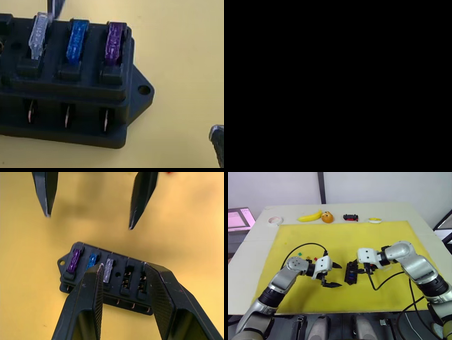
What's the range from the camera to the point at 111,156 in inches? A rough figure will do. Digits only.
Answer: 5
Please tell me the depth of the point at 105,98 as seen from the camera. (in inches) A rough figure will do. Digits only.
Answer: 5
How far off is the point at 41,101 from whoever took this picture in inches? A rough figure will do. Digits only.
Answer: 5
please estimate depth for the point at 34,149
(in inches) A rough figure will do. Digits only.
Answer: 5
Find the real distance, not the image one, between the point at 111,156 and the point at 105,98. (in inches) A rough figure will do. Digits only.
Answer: 1
